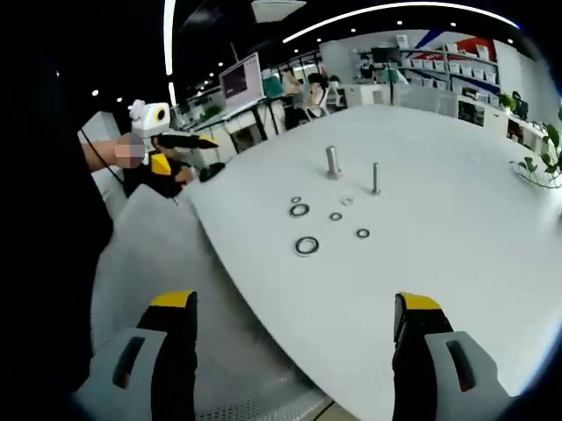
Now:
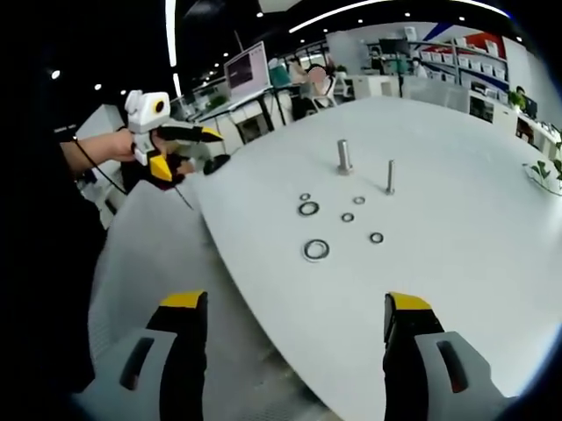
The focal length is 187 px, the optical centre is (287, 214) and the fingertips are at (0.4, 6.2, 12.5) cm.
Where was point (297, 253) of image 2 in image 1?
[288, 250]
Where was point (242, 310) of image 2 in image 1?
[241, 308]
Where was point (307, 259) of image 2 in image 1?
[298, 254]
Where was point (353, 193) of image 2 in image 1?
[341, 195]
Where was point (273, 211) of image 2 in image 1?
[266, 214]
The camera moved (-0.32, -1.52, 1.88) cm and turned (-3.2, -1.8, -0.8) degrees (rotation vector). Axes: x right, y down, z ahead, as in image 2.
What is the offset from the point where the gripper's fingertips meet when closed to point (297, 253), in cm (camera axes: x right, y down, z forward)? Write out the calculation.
In image 1: (288, 250)
Lens distortion: small
Corrected for the turn = (288, 250) rotated by (3.2, 1.8, 0.8) degrees = (293, 239)
Parallax in y = 239 - 253 = -14 px
Pixels from centre = 239 - 214 = 25 px
Depth = (focal length * move down - pixels from centre * move ahead) / parallax = (187 * (-1.52) - 25 * 1.88) / (-14) = (-284.24 - 47) / (-14) = -331.24 / (-14) = 23.7 cm
Right of the camera = (x - centre x) * depth / focal length = (297 - 287) * 23.7 / 187 = 1.3 cm
Down from the camera = (y - centre y) * depth / focal length = (253 - 214) * 23.7 / 187 = 4.9 cm
From the fingertips = (right, down, depth) - fingertips = (1.3, 4.9, 23.7) - (0.4, 6.2, 12.5) = (0.9, -1.3, 11.2) cm
Between the fingers? no
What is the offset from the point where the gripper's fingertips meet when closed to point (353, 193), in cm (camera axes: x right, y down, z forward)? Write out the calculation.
In image 1: (341, 195)
Lens distortion: small
Corrected for the turn = (341, 195) rotated by (3.2, 1.8, 0.8) degrees = (348, 185)
Parallax in y = 185 - 193 = -8 px, too small to triangulate
Depth by eye: about 30.1 cm
Right of the camera: about 11.2 cm
Down from the camera: about -3.6 cm
From the fingertips = (right, down, depth) - fingertips = (11.2, -3.6, 30.1) - (0.4, 6.2, 12.5) = (10.8, -9.8, 17.6) cm
Between the fingers? no
